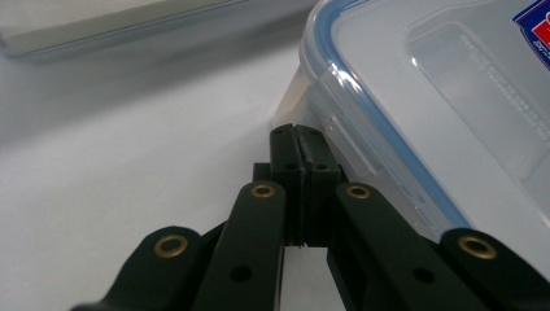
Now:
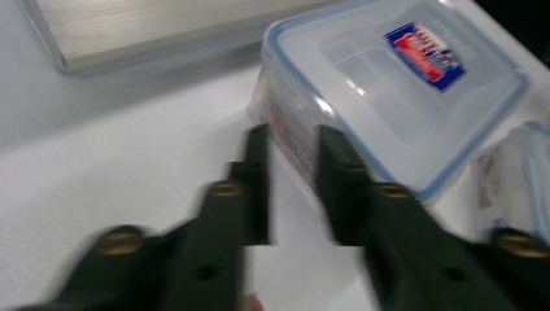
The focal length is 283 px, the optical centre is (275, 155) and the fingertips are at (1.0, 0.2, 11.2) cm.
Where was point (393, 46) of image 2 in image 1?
[531, 37]
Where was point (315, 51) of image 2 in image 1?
[395, 46]
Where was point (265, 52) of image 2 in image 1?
[306, 48]
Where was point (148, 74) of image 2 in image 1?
[137, 59]
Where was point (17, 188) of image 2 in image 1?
out of view
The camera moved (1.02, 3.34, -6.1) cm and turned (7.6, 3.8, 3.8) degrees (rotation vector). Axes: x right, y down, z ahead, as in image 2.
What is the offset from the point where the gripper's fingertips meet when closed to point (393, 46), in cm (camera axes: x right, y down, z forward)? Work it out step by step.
Same point in image 1: (531, 37)
Lens distortion: small
Corrected for the turn = (531, 37) rotated by (-7.6, -3.8, -3.8) degrees = (482, 70)
Parallax in x = 482 − 393 = 89 px
Pixels from centre = 482 − 275 = 207 px
Depth = (focal length × move right − pixels from centre × move ahead) / parallax = (283 × 1.02 − 207 × (-6.1)) / 89 = (288.66 − (-1262.7)) / 89 = 1551.36 / 89 = 17.4 cm
Right of the camera ≈ 7.4 cm
Down from the camera ≈ -6.8 cm
From the fingertips = (right, down, depth) − fingertips = (7.4, -6.8, 17.4) − (1.0, 0.2, 11.2) = (6.4, -7.0, 6.2) cm
Would the fingertips close on that exact spot? no
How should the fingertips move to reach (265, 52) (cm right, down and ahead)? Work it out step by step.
Same point in image 1: (306, 48)
Lens distortion: small
Corrected for the turn = (306, 48) rotated by (-7.6, -3.8, -3.8) degrees = (281, 88)
Parallax in y = 88 − 52 = 36 px
Pixels from centre = 88 − 155 = -67 px
Depth = (focal length × move down − pixels from centre × move ahead) / parallax = (283 × 3.34 − (-67) × (-6.1)) / 36 = (945.22 − 408.7) / 36 = 536.52 / 36 = 14.9 cm
Right of the camera = (x − centre x) × depth / focal length = (265 − 275) × 14.9 / 283 = -0.5 cm
Down from the camera = (y − centre y) × depth / focal length = (52 − 155) × 14.9 / 283 = -5.4 cm
From the fingertips = (right, down, depth) − fingertips = (-0.5, -5.4, 14.9) − (1.0, 0.2, 11.2) = (-1.5, -5.6, 3.7) cm
Would the fingertips close on that exact spot? no
